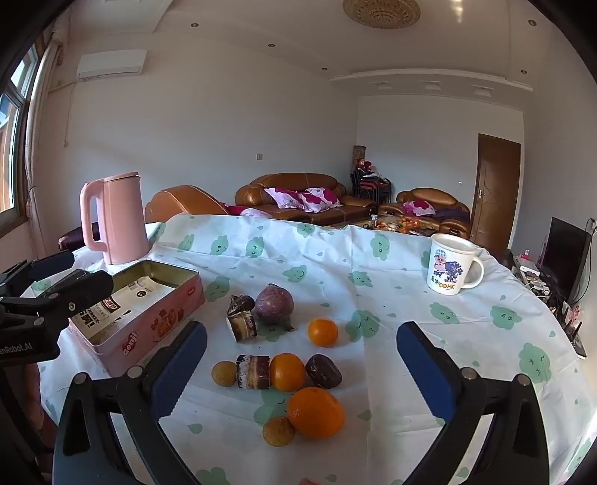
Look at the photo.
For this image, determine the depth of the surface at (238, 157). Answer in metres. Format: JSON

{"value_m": 2.709}

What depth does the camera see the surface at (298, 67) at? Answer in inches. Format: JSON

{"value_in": 110.6}

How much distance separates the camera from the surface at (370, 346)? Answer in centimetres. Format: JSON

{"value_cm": 25.1}

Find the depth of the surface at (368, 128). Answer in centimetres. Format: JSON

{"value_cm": 419.5}

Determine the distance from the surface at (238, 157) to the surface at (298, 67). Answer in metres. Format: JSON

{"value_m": 1.972}

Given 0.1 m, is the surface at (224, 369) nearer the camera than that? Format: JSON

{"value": false}

